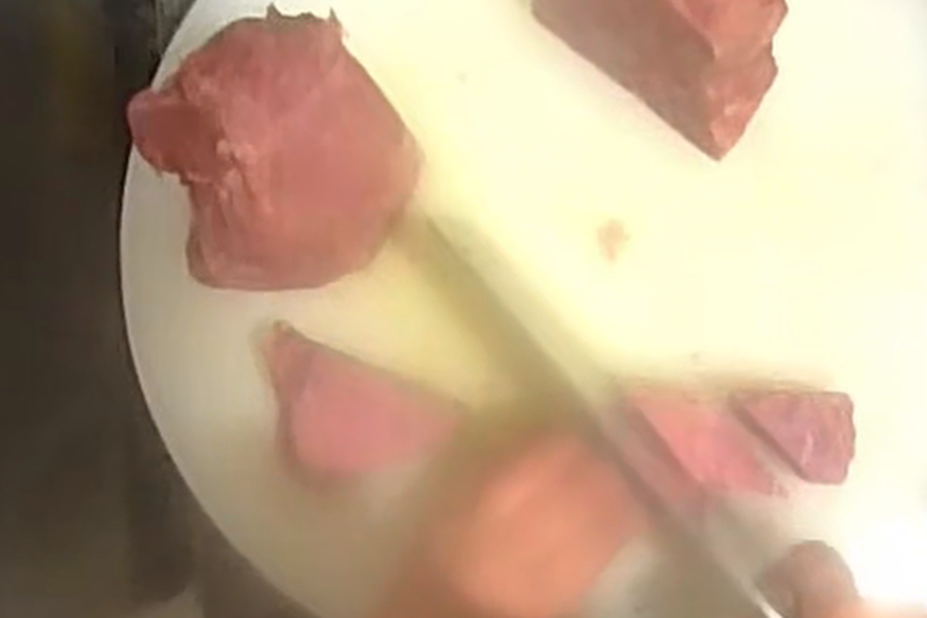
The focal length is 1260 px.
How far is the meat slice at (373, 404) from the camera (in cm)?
51.8
